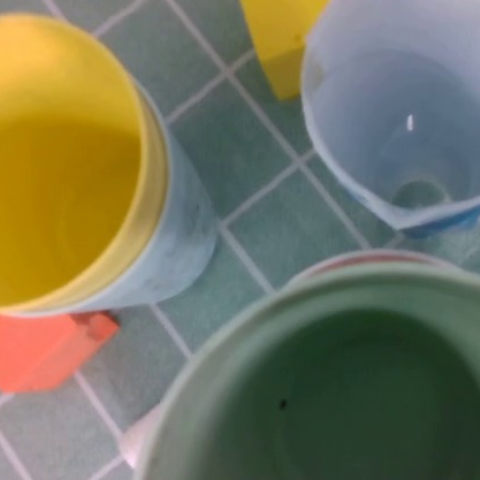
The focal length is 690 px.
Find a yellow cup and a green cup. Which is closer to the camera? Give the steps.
Yellow cup: at (63, 169), depth ≈ 25.0 cm
Green cup: at (370, 409), depth ≈ 18.1 cm
Compare the depths: 18.1 < 25.0
Answer: green cup
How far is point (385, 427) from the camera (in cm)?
18.0
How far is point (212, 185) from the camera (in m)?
0.293
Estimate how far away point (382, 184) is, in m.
0.279
